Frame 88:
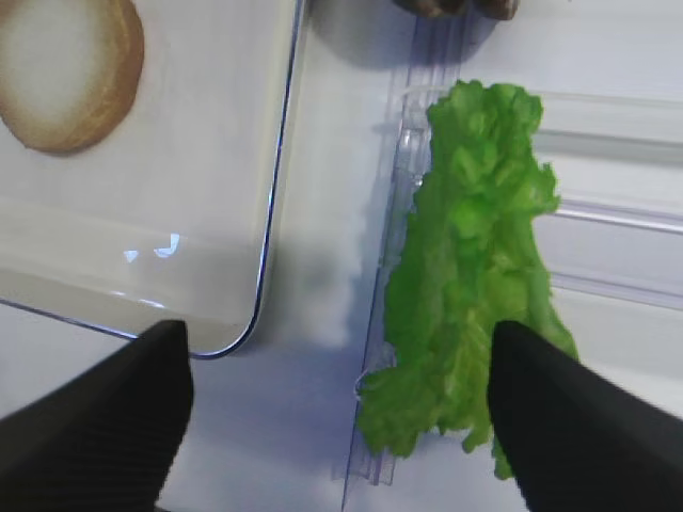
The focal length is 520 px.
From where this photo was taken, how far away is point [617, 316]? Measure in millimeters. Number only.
202
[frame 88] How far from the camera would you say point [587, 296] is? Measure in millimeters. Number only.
205
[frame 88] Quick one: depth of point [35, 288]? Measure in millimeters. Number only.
288
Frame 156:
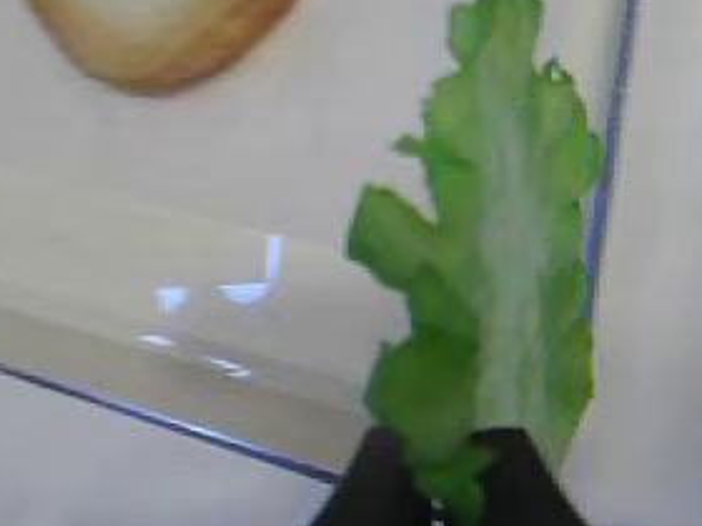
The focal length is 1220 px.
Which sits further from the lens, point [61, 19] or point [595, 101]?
point [61, 19]
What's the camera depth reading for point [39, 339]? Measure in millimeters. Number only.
348
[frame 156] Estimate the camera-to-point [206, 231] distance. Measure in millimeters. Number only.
325
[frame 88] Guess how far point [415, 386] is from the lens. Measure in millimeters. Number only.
152
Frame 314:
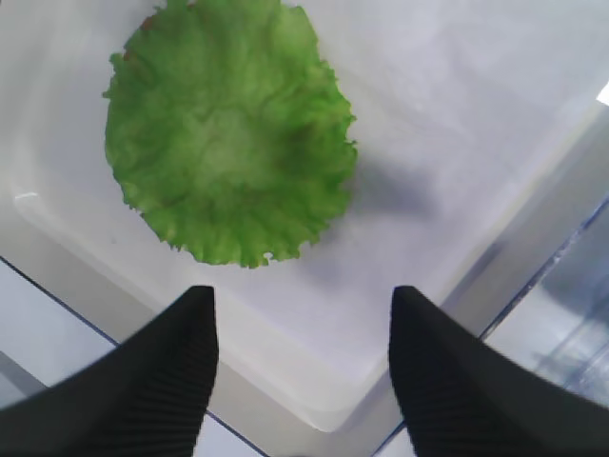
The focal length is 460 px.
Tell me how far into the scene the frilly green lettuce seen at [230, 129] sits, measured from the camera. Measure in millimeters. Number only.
195
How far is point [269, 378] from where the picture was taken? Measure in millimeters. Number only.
246
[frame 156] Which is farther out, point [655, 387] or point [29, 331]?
point [29, 331]
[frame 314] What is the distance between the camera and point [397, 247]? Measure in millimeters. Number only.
205
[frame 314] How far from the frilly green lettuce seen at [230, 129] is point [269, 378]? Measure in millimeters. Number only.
133
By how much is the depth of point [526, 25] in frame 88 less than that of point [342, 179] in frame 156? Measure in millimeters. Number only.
94
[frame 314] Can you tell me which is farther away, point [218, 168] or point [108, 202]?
point [108, 202]
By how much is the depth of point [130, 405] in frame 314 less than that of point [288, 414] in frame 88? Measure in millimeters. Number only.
183
